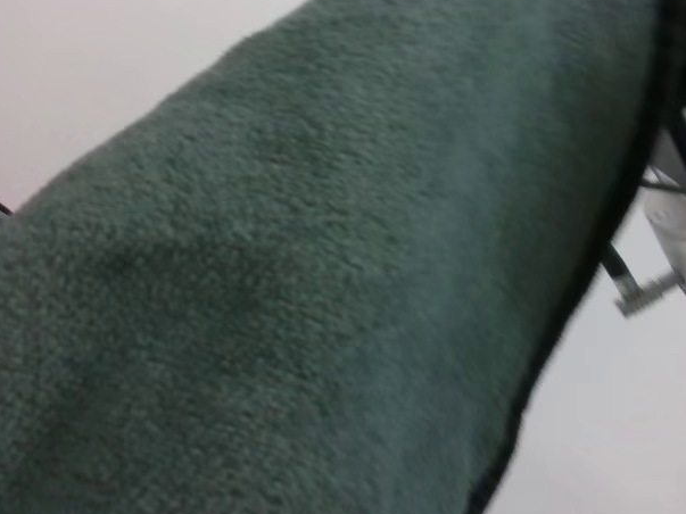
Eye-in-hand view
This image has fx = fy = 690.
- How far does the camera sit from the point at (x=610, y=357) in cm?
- That's 82.2 cm.
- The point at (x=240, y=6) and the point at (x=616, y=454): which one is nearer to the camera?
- Should be the point at (x=240, y=6).
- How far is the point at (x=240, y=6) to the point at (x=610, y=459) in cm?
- Somewhere around 62.3 cm.
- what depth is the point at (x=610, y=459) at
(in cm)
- That's 79.0 cm.
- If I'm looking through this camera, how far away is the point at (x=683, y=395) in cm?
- 80.5 cm.
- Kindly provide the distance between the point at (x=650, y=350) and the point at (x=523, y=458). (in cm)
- ~19.4 cm
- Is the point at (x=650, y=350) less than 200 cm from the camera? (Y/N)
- Y.
